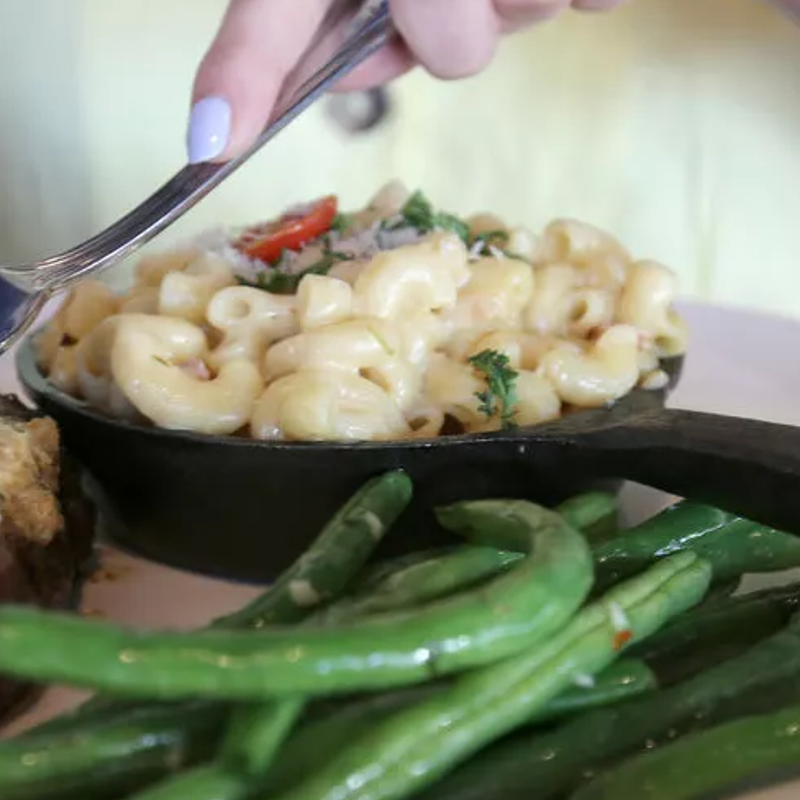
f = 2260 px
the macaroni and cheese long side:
125mm
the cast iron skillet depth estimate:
385mm
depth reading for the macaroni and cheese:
428mm
